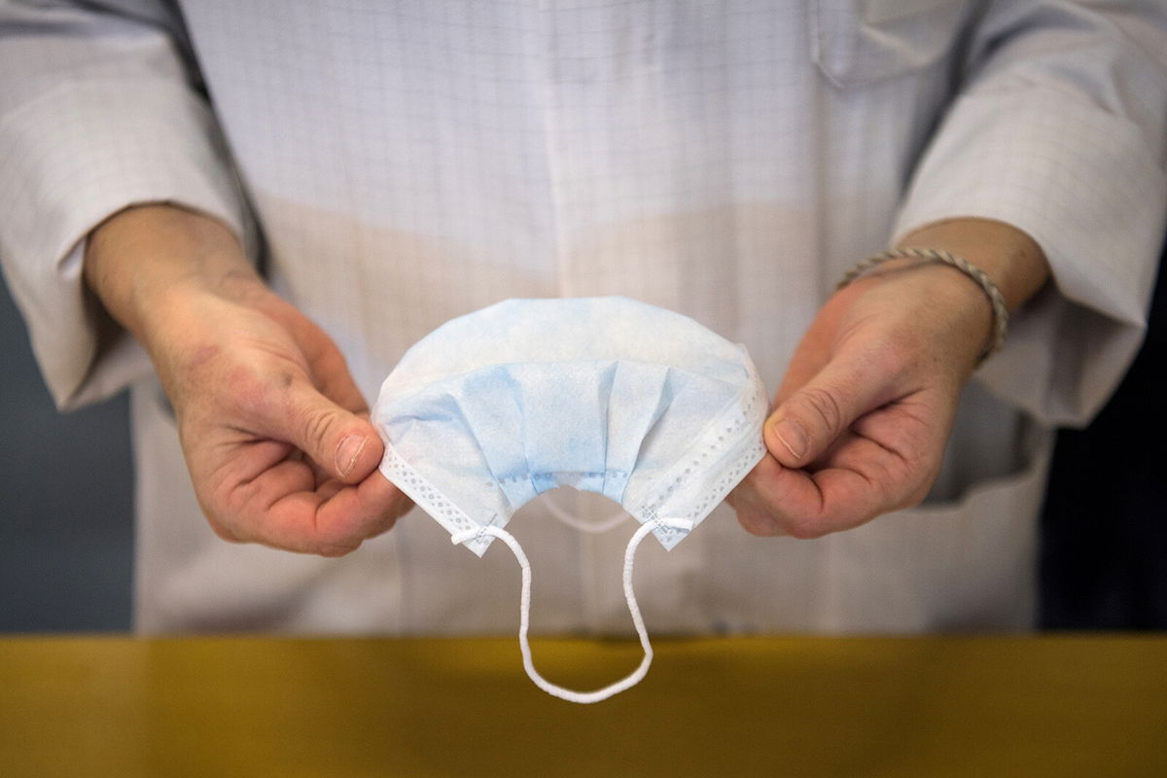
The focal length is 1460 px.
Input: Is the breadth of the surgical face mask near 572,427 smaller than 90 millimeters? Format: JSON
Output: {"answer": false}
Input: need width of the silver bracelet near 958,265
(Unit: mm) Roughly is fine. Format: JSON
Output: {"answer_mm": 66}
